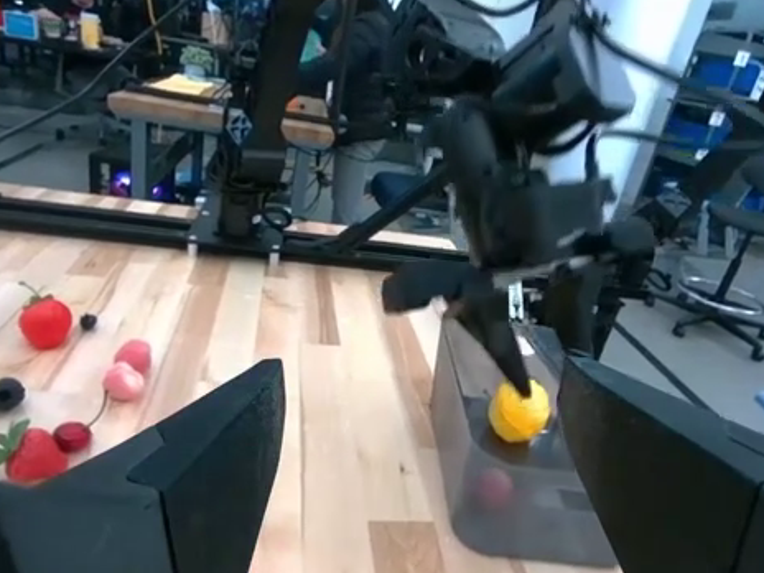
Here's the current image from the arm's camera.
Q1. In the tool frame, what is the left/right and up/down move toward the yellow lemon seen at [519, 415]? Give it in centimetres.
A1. Move the gripper 11.1 cm right and 19.2 cm down.

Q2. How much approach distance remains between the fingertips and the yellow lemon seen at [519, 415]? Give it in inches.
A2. I'd say 10.9 in.

